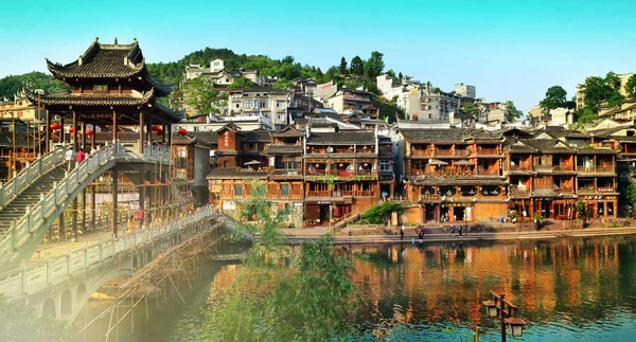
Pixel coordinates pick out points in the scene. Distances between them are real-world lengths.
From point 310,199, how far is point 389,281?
81.3 feet

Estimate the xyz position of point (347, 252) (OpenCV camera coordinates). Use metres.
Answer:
(2.88, 8.07, 45.97)

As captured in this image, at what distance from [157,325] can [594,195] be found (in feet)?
194

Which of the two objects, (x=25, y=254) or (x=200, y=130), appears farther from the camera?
(x=200, y=130)

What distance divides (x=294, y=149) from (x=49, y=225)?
141ft

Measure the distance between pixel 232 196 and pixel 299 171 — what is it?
9.35m

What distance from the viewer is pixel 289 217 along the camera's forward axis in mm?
58438

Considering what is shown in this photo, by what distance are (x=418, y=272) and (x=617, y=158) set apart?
153 feet

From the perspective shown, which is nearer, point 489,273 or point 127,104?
point 127,104

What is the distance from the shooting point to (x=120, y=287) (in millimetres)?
23625

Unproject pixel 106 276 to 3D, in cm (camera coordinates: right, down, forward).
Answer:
(-973, 488, 2139)

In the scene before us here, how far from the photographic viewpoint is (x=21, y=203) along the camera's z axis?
21.4 metres

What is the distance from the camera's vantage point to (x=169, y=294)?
31.9 metres

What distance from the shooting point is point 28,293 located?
576 inches

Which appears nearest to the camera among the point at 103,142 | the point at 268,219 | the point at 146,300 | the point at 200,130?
the point at 268,219

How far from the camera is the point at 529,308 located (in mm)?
29531

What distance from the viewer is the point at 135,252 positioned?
79.5 feet

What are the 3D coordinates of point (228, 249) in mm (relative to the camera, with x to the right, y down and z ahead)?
(-9306, 8149, 48281)

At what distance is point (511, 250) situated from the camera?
47.2m

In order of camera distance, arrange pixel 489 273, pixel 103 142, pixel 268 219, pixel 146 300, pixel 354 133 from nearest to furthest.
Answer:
pixel 268 219, pixel 146 300, pixel 489 273, pixel 103 142, pixel 354 133

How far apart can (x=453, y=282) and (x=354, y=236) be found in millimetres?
17810

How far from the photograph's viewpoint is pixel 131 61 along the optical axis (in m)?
31.0

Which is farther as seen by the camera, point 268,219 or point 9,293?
point 268,219
